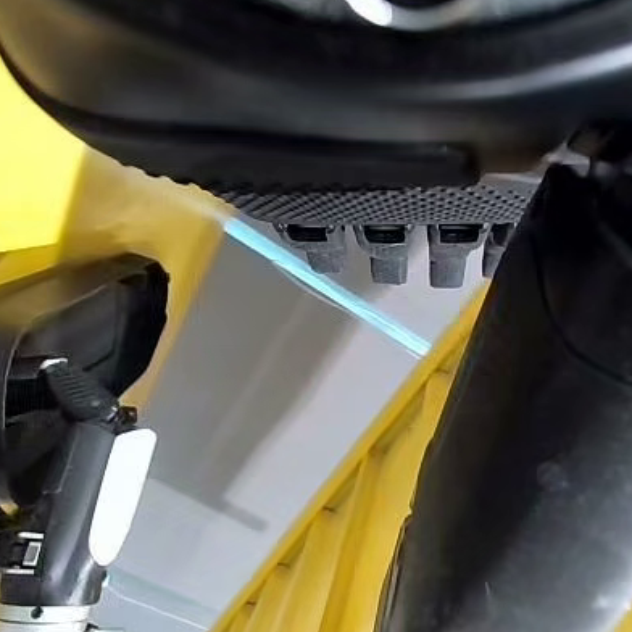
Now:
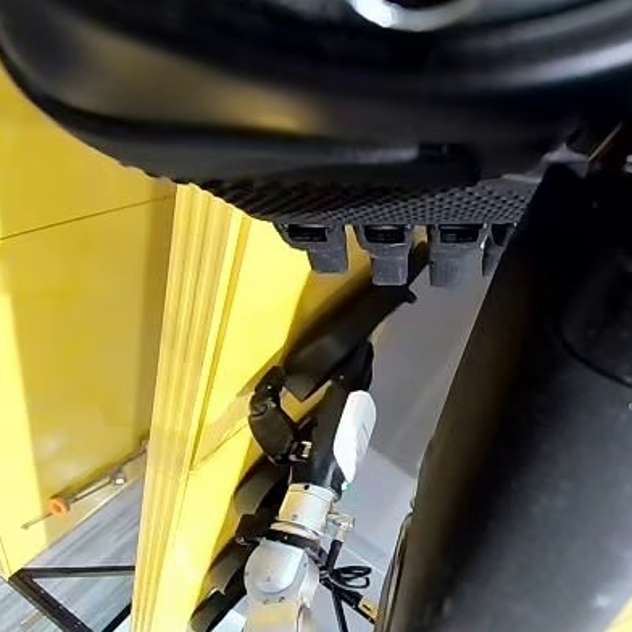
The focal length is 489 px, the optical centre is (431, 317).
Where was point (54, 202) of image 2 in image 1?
out of view
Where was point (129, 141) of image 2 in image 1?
on the gripper
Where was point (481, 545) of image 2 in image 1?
on the gripper
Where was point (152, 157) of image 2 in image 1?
on the gripper
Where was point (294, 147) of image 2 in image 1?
on the gripper
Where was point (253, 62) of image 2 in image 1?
on the gripper
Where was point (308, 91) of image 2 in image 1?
on the gripper
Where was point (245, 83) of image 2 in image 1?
on the gripper
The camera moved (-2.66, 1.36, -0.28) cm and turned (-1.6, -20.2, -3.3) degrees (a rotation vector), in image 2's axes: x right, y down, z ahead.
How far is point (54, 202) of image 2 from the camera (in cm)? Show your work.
Same point in image 1: out of view, so can't triangulate
Depth ≈ 55.5 cm
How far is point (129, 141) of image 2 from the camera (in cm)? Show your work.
Same point in image 1: it moves with the camera, so can't triangulate
Depth ≈ 6.5 cm
